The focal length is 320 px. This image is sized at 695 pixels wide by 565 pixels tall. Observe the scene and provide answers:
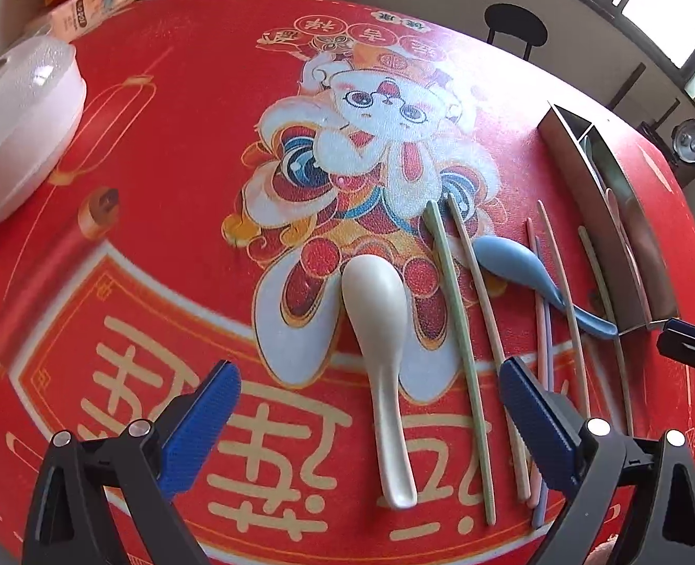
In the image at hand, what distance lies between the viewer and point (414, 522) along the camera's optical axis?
14.3 centimetres

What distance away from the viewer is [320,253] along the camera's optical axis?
20.0 cm

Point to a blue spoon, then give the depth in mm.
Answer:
(516, 265), 203 mm

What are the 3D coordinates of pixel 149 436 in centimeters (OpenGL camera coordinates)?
(-5.1, -3.9, -6.4)

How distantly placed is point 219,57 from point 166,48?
9.6 cm

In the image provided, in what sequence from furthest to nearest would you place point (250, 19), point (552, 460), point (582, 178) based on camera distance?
point (250, 19) > point (582, 178) > point (552, 460)

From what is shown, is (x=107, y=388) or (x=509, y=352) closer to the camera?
(x=107, y=388)

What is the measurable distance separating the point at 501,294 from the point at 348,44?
340mm

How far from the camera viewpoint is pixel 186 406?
0.263 feet

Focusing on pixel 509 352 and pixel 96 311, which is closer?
pixel 96 311

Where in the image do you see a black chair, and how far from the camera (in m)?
(514,25), 0.653 m

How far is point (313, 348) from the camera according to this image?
0.579 ft

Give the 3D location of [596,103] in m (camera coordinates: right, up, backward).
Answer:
(0.514, 0.369, -0.441)

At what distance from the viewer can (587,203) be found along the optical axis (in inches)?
9.90

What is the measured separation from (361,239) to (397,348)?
76 mm

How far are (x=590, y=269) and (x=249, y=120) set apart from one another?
33.6 centimetres

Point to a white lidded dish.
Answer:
(8, 129)

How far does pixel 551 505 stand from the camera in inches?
5.94

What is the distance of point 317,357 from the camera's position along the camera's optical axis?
6.88 inches

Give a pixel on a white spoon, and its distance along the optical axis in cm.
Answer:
(375, 317), 17.1 cm

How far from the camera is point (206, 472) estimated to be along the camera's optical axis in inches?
5.45
